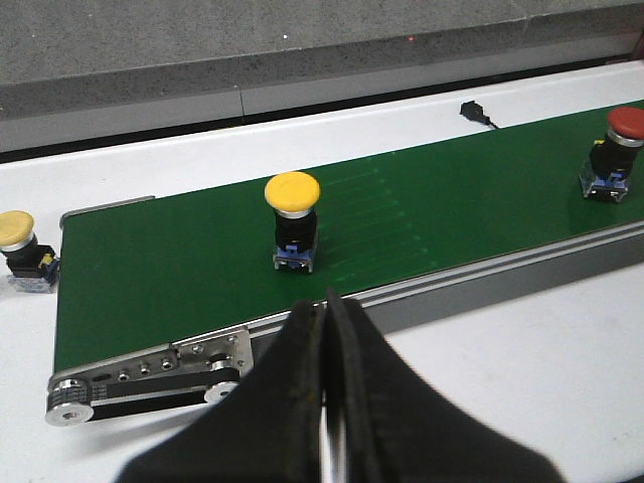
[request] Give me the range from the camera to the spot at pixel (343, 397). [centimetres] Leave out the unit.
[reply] 8.9
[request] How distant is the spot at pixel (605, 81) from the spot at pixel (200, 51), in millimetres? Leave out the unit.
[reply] 553
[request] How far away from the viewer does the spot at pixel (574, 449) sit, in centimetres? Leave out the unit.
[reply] 35.5
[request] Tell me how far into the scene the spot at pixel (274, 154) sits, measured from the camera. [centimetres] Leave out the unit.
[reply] 58.7
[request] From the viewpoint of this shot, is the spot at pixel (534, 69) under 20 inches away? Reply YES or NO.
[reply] NO
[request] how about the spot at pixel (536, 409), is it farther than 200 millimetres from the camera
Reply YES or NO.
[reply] YES
